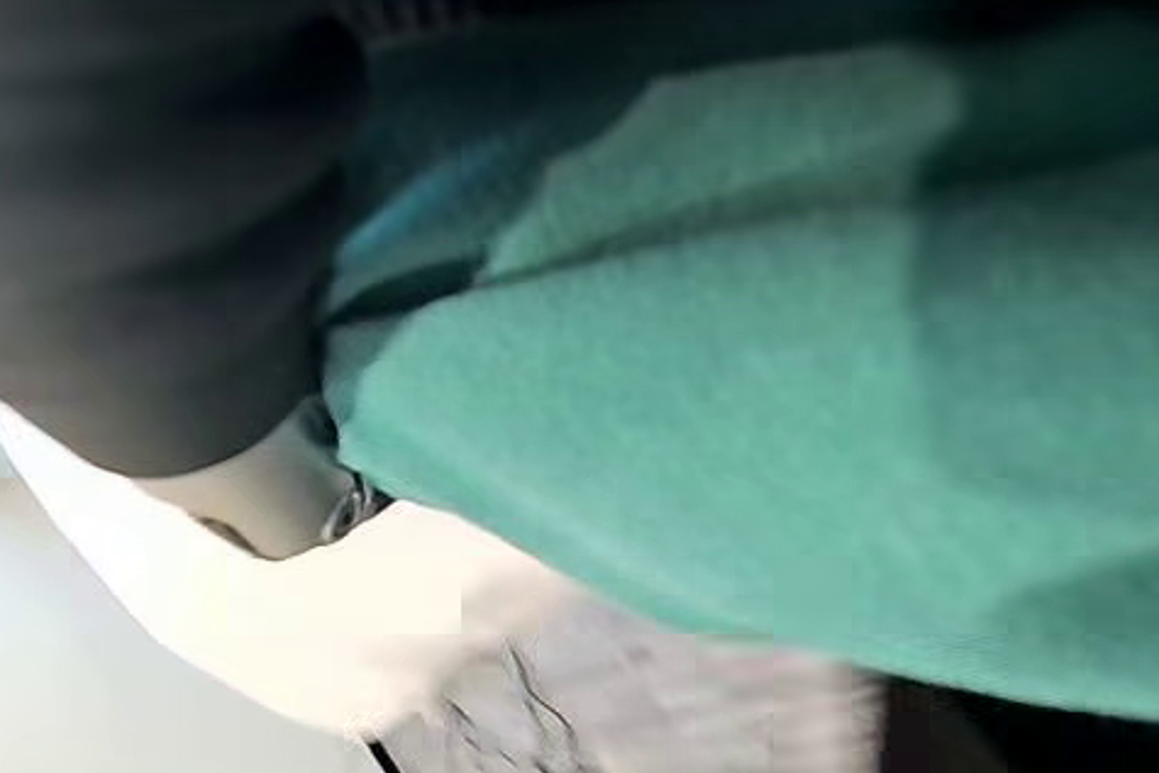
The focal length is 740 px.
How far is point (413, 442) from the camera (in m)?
0.089
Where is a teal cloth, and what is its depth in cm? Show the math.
Location: (894, 354)
Edge pixels: (823, 52), (823, 649)
Size in pixels = 649 − 52 = 597 px
Physical size ≈ 6.7 cm
Distance from the camera = focal length × physical size / size in pixels = 740 × 6.7 / 597 = 8.3 cm
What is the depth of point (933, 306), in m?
0.074
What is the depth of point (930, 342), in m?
0.075
